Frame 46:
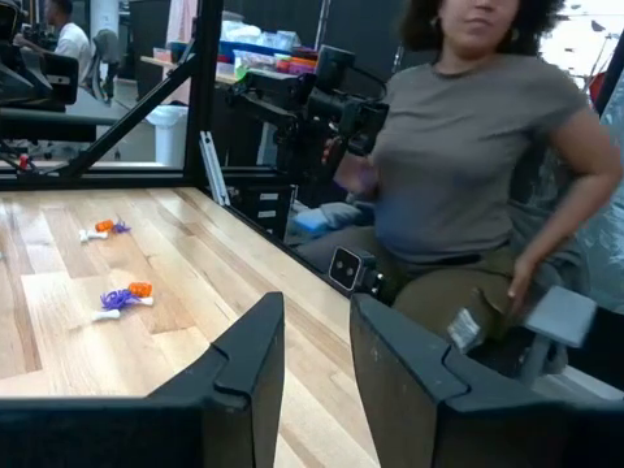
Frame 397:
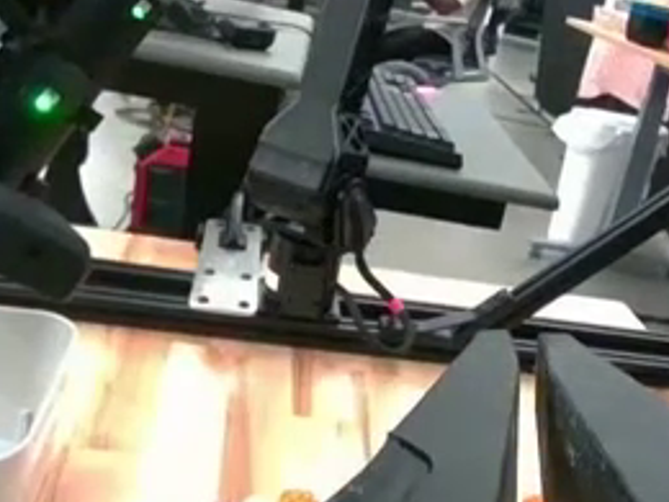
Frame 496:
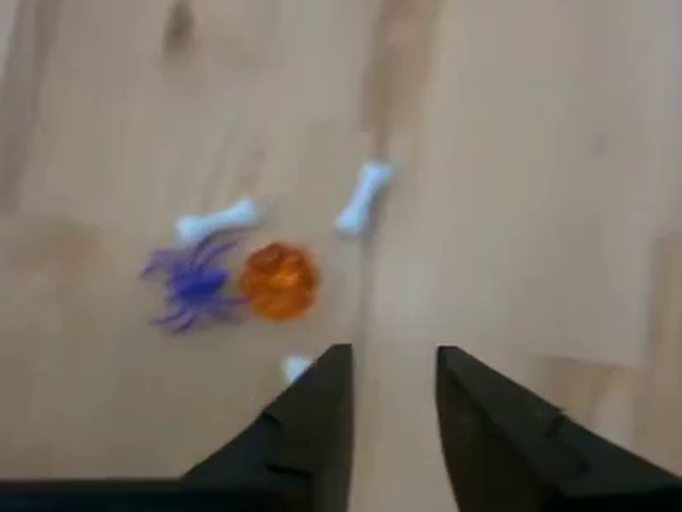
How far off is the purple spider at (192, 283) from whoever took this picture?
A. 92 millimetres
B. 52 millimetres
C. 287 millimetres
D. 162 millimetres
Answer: D. 162 millimetres
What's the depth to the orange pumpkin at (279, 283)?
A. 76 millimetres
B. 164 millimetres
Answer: B. 164 millimetres
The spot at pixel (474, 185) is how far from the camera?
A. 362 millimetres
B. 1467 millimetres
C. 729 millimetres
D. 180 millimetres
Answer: D. 180 millimetres
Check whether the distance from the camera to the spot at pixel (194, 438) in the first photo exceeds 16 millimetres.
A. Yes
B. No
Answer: A. Yes
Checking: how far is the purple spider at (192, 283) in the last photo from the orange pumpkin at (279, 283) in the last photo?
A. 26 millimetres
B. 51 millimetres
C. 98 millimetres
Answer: A. 26 millimetres
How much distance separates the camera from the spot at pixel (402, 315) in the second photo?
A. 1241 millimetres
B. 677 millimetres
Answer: B. 677 millimetres
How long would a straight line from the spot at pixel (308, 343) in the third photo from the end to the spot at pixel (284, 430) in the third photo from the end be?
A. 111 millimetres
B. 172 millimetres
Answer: A. 111 millimetres
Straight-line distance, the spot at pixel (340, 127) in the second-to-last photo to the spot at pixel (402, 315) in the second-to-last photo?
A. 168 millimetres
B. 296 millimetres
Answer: A. 168 millimetres
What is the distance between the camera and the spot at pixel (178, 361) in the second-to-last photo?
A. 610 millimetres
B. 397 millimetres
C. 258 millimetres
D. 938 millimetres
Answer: A. 610 millimetres
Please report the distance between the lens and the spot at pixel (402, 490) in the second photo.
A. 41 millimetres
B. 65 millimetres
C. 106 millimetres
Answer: B. 65 millimetres
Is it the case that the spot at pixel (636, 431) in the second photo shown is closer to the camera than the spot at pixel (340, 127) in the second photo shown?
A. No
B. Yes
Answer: B. Yes
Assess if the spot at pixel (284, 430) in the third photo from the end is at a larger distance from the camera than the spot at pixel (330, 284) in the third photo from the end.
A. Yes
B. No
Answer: B. No
